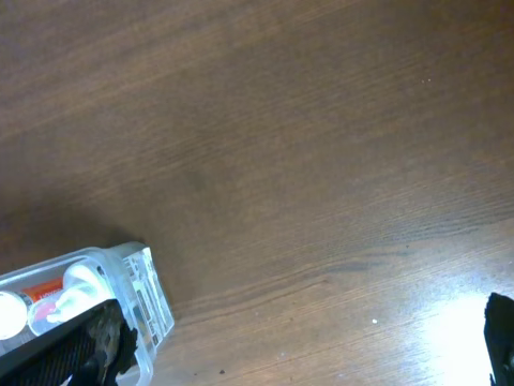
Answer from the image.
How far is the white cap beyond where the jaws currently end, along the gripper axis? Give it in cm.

11.8 centimetres

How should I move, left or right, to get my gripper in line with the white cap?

left

